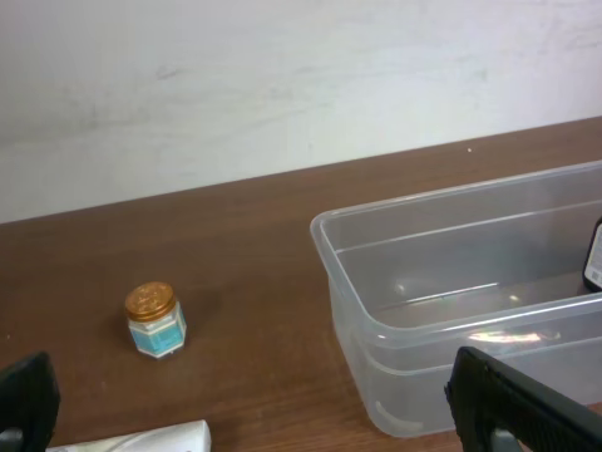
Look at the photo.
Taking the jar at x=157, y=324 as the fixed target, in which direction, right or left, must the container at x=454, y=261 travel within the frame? left
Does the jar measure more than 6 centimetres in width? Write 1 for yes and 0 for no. 0
